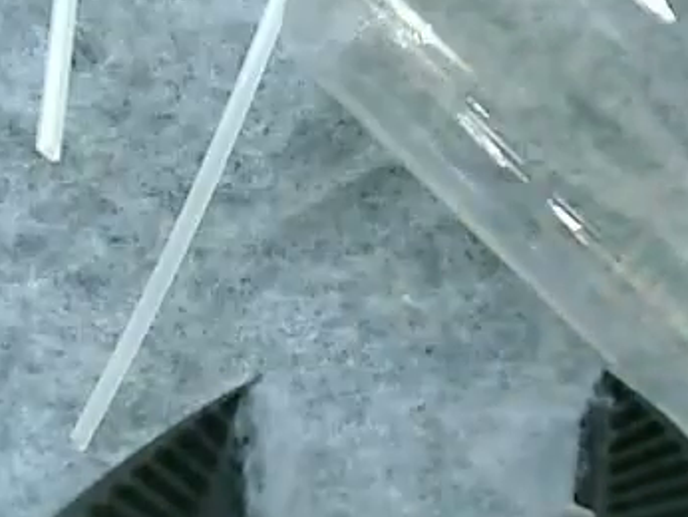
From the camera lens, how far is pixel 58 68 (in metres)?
0.139

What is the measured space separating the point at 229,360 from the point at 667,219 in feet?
0.220

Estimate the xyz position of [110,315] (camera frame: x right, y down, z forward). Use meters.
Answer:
(-0.036, 0.009, 0.135)

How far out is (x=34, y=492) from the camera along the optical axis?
0.134 m

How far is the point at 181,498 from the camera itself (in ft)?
0.344

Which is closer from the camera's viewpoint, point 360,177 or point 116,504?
point 116,504

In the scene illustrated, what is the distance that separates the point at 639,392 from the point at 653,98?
4.2 cm

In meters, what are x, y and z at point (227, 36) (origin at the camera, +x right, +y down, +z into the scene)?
(-0.018, -0.034, 0.138)

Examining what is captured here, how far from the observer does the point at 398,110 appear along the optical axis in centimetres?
13.6

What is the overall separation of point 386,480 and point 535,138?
0.180 ft

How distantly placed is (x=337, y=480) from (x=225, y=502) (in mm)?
26

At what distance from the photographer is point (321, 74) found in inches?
5.41

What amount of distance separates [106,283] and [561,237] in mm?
68

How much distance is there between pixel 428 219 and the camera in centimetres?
13.5

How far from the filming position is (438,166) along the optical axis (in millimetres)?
136

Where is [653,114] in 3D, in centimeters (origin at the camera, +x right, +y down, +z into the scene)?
(4.4, -2.1, 13.1)

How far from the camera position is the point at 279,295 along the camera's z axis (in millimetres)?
135

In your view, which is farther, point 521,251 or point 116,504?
point 521,251

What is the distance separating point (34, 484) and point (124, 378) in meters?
0.021

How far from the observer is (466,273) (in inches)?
5.28
